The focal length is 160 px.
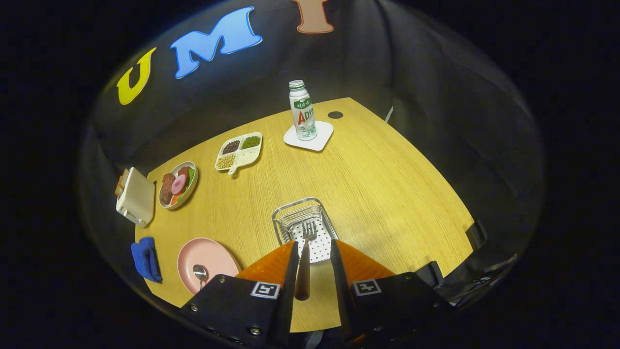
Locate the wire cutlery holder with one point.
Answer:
[304,228]

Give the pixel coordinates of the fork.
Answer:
(305,257)

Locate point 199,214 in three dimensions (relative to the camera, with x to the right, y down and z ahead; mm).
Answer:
(-303, 104, 336)

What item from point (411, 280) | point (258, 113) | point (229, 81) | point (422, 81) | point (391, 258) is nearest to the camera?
point (411, 280)

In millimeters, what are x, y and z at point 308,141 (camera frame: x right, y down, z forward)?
(-15, -128, 440)

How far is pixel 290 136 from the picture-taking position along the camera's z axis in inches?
18.40

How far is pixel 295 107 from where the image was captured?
35.2 cm

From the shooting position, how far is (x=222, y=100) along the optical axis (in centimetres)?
45.0

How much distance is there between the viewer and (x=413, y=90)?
0.398 m

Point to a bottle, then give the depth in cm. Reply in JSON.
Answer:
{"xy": [302, 111], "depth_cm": 36.0}

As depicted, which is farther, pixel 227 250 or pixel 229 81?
pixel 229 81

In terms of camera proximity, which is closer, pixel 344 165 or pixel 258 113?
pixel 344 165

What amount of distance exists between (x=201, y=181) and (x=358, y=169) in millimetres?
459

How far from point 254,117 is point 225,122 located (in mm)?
124

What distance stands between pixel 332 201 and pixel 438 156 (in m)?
0.457

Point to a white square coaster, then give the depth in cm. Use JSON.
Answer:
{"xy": [321, 134], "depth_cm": 45.4}

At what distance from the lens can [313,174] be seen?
1.233 feet

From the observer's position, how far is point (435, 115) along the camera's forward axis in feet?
1.212

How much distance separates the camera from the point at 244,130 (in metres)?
0.549

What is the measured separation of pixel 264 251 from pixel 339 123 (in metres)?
0.469

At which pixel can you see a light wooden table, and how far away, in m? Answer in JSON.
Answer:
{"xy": [378, 184], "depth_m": 0.338}

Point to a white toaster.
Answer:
(136, 196)

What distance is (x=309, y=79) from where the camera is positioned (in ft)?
1.622
